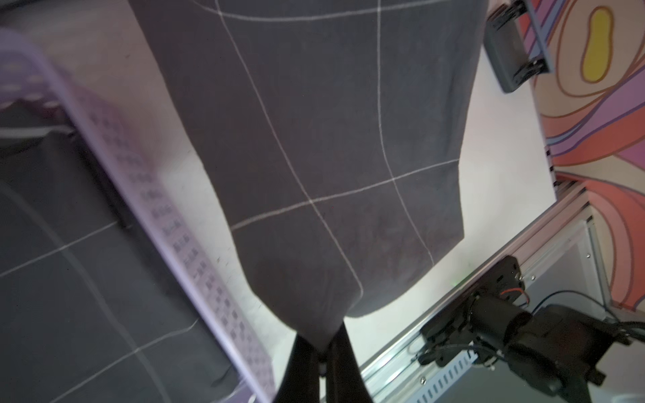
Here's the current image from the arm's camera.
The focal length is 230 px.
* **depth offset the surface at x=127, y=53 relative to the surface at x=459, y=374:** -157 mm.
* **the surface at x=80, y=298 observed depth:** 170 mm.
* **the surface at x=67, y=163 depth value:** 159 mm.
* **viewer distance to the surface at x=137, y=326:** 182 mm.
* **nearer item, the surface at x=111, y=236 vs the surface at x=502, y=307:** The surface at x=111, y=236.
